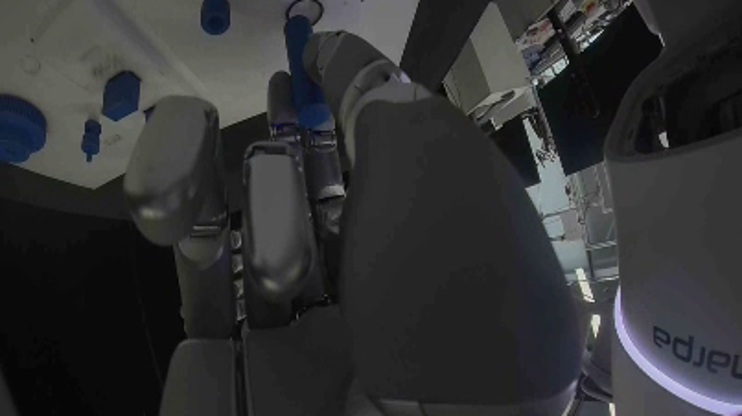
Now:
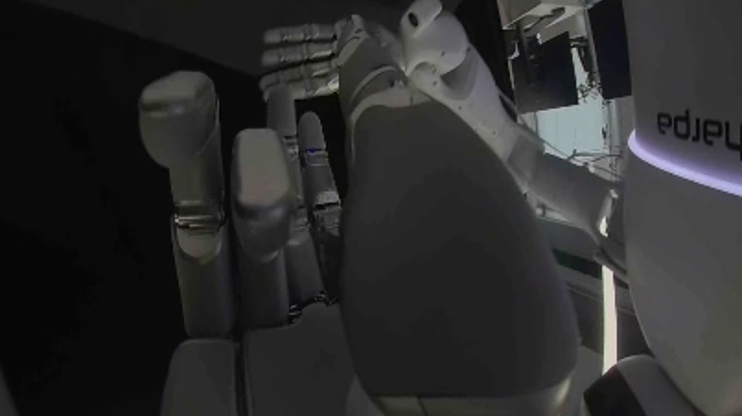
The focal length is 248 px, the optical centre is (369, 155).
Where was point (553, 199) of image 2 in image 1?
hidden
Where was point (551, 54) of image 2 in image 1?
[506, 141]
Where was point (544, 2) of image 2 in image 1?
[494, 92]
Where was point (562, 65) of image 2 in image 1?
[517, 151]
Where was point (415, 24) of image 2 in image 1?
hidden
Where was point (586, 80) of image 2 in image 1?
[542, 145]
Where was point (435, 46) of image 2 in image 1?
hidden
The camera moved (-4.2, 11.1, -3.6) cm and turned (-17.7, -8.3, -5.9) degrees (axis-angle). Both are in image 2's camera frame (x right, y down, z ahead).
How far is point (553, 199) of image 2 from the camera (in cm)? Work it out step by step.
In image 1: hidden, so can't triangulate
Estimated depth ≈ 41.3 cm
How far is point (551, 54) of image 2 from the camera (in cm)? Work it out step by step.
In image 1: (506, 141)
Lens distortion: too large to triangulate
Estimated depth ≈ 121.3 cm
